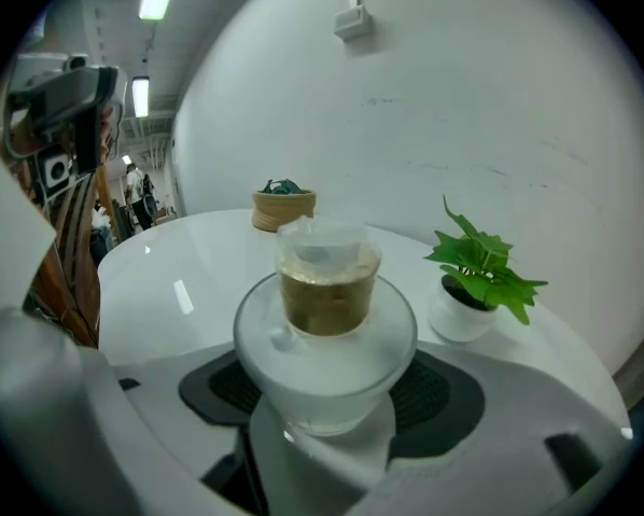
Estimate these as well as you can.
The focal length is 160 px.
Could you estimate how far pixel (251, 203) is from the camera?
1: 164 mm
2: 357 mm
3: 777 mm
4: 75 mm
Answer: 3
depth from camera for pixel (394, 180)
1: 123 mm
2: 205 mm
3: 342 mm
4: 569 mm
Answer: 3
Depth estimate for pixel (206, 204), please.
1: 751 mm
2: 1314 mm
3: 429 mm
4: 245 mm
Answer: 2
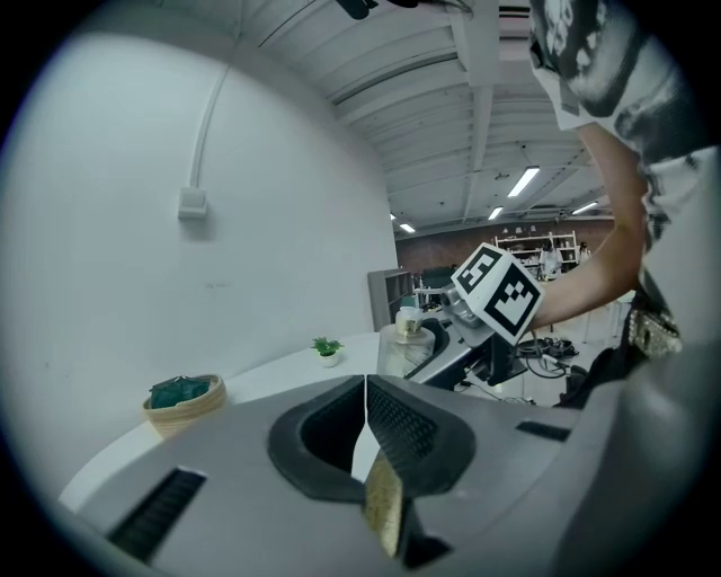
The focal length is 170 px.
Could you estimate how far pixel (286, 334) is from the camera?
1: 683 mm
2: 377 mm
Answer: 1
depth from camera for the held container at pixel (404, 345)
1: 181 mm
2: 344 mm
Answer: 1
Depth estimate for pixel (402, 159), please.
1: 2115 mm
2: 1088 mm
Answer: 1
